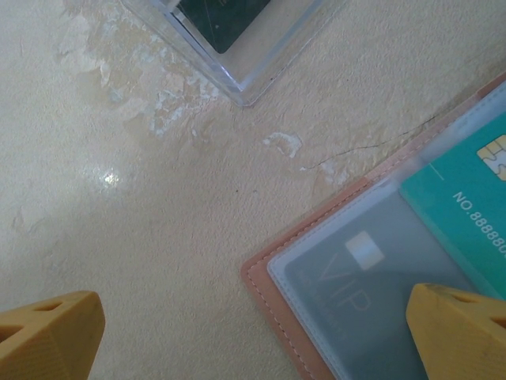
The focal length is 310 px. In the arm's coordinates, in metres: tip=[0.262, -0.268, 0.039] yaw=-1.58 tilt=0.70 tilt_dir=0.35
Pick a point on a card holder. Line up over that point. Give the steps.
Card holder: pixel (269, 289)
Spot straight below the gripper: (269, 290)
Error right in the image: about -0.001 m
Error up in the image: about 0.001 m
Image right, in the arm's axes = (cos(yaw), sin(yaw)) = (cos(-1.58), sin(-1.58)) = (-0.009, -1.000)
Image up, in the arm's axes = (-sin(yaw), cos(yaw)) = (1.000, -0.009)
Move = error right * image right + error up * image up = -0.001 * (-0.009, -1.000) + 0.001 * (1.000, -0.009) = (0.001, 0.001) m
New position = tip + move = (0.262, -0.268) + (0.001, 0.001) = (0.263, -0.267) m
Distance to move = sqrt(0.001^2 + 0.001^2) = 0.001 m
Lined up before moving (within 0.02 m)? 0.001 < 0.02, so yes
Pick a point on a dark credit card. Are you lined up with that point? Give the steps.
Dark credit card: pixel (356, 286)
Spot straight below the gripper: (269, 290)
Error right in the image: about 0.031 m
Error up in the image: about 0.003 m
Image right, in the arm's axes = (cos(yaw), sin(yaw)) = (cos(-1.58), sin(-1.58)) = (-0.009, -1.000)
Image up, in the arm's axes = (-sin(yaw), cos(yaw)) = (1.000, -0.009)
Move = error right * image right + error up * image up = 0.031 * (-0.009, -1.000) + 0.003 * (1.000, -0.009) = (0.003, -0.031) m
New position = tip + move = (0.262, -0.268) + (0.003, -0.031) = (0.265, -0.299) m
Distance to move = sqrt(0.003^2 + (-0.031)^2) = 0.031 m
Lined up (within 0.02 m)? 0.031 >= 0.02, so no
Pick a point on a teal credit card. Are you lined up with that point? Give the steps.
Teal credit card: pixel (466, 206)
Spot straight below the gripper: (269, 290)
Error right in the image: about 0.064 m
Error up in the image: about 0.029 m
Image right, in the arm's axes = (cos(yaw), sin(yaw)) = (cos(-1.58), sin(-1.58)) = (-0.009, -1.000)
Image up, in the arm's axes = (-sin(yaw), cos(yaw)) = (1.000, -0.009)
Move = error right * image right + error up * image up = 0.064 * (-0.009, -1.000) + 0.029 * (1.000, -0.009) = (0.028, -0.064) m
New position = tip + move = (0.262, -0.268) + (0.028, -0.064) = (0.290, -0.332) m
Distance to move = sqrt(0.028^2 + (-0.064)^2) = 0.070 m
Lined up (within 0.02 m)? 0.070 >= 0.02, so no
